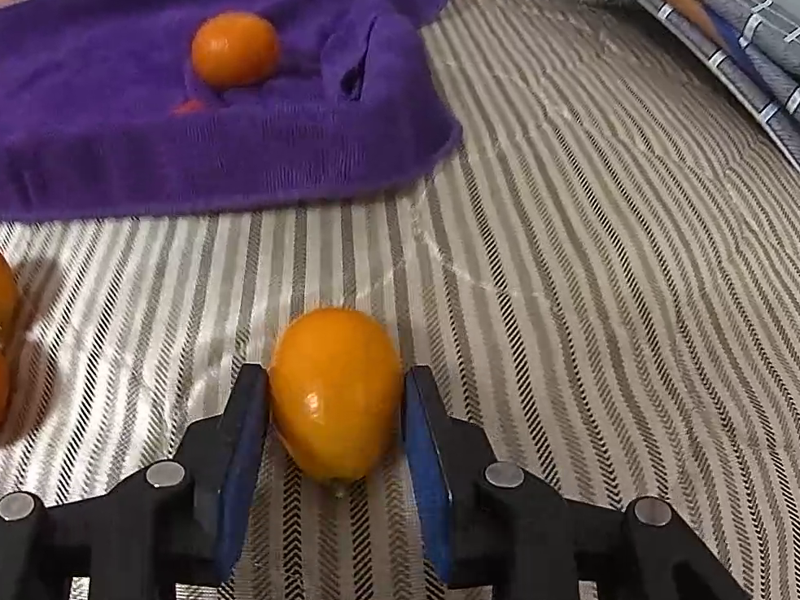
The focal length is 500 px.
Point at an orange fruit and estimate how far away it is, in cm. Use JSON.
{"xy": [337, 391], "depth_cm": 10.2}
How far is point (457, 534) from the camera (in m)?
0.065
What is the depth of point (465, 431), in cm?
8.8
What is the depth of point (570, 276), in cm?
15.2
